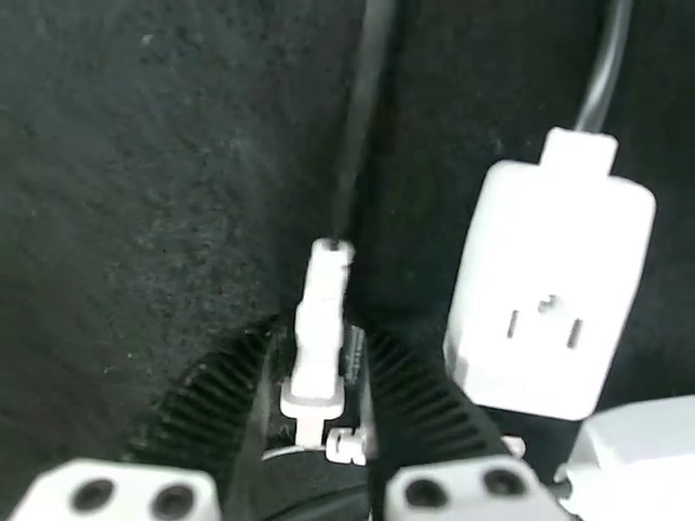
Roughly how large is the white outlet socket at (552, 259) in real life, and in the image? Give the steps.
True size ≈ 5.7 cm
Edges: (514, 411), (584, 132)
Size in the image = √((584 − 514)² + (411 − 132)²) = 288 px
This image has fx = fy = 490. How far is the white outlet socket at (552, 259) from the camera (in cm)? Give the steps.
Distance = focal length × true size / size in the image = 490 × 5.7 / 288 = 9.7 cm
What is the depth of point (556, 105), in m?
0.097
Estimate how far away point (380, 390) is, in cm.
10.1
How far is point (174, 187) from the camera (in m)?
0.107
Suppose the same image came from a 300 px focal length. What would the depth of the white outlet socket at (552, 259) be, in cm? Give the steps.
Distance = focal length × true size / size in the image = 300 × 5.7 / 288 = 5.9 cm
